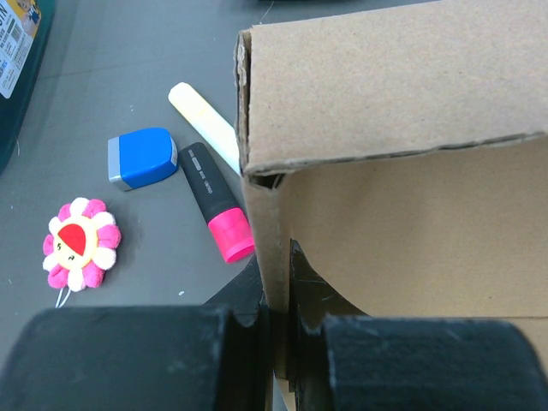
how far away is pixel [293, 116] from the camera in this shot 2.7 in
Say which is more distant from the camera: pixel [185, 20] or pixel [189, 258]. pixel [185, 20]
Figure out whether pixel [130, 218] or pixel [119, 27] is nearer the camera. pixel [130, 218]
